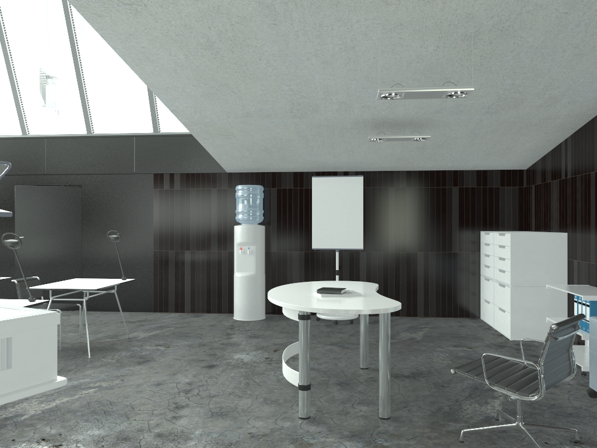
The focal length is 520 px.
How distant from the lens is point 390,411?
350 cm

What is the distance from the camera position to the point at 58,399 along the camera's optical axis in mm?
3723

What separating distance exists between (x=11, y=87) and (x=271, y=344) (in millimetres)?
5305

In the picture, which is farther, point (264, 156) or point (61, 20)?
point (61, 20)

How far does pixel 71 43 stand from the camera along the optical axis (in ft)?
23.1

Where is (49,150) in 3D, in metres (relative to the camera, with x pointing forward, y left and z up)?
(7.51, 3.62, 1.06)

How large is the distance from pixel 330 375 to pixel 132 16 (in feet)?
10.2

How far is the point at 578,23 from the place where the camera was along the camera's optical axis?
3.35m

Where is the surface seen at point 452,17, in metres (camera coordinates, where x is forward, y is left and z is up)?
(3.32, -0.99, 1.32)

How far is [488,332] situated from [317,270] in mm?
2318

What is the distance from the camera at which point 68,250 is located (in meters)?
7.49

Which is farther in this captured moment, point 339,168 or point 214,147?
point 339,168

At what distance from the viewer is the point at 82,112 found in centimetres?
740

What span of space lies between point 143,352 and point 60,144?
3.90m

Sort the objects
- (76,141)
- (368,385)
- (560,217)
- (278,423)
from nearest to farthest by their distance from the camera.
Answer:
(278,423) < (368,385) < (560,217) < (76,141)

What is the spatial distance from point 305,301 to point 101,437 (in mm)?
1483

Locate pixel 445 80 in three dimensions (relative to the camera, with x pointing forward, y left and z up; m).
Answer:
(4.22, -1.20, 1.17)

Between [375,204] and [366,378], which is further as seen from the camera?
[375,204]

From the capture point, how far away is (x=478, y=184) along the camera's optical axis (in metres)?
6.90

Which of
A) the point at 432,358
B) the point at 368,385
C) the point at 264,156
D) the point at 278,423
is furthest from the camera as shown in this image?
the point at 264,156

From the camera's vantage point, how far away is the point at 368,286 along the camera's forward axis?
14.2ft

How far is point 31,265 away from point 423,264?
18.1 feet

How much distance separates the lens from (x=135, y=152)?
7.38 meters
